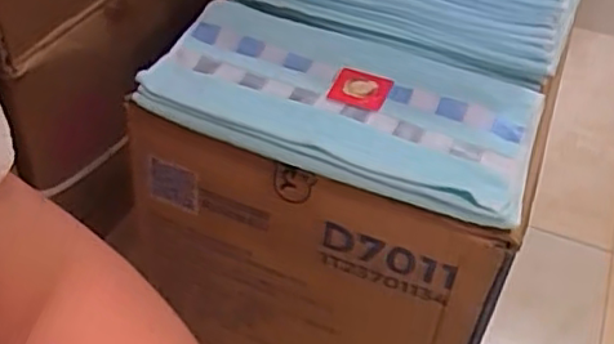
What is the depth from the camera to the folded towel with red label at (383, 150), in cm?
67.0
